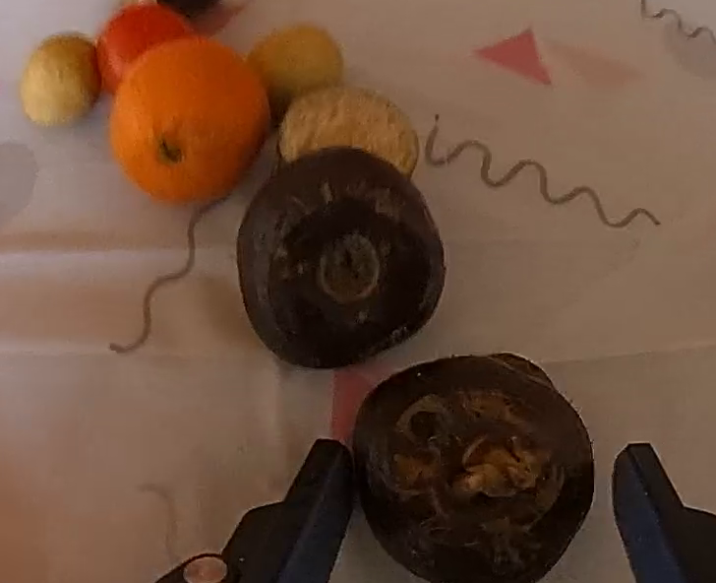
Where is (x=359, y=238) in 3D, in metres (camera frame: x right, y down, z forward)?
(0.000, -0.010, 0.112)

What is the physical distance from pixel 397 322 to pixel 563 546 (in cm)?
5.5

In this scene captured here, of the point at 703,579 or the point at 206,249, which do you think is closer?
the point at 703,579

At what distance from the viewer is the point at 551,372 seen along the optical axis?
134 mm

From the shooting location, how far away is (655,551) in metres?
0.077

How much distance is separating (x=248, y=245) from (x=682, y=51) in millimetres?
173

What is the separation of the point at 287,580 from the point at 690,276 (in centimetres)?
13.0

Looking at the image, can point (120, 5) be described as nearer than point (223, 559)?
No

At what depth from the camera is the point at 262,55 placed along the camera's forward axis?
0.146 meters

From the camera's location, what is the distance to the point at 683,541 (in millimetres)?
73

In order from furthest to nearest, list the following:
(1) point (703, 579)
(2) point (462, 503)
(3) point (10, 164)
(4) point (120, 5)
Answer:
(4) point (120, 5) > (3) point (10, 164) > (2) point (462, 503) > (1) point (703, 579)

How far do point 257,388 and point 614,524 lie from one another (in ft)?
0.277

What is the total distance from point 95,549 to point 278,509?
5.1cm

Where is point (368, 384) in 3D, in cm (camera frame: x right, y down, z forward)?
(0.2, 2.0, 13.1)

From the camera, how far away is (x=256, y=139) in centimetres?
13.4

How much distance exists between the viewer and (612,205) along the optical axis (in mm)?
155

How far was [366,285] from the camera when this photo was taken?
0.379 ft

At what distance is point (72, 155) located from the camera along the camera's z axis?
5.98 inches

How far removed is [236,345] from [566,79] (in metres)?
0.127

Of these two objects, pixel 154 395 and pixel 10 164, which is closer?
pixel 154 395

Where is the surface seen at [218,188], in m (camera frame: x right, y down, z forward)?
(-0.033, -0.024, 0.138)

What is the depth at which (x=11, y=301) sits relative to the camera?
0.133 metres

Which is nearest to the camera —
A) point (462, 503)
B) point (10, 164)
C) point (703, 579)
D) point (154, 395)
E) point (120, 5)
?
point (703, 579)
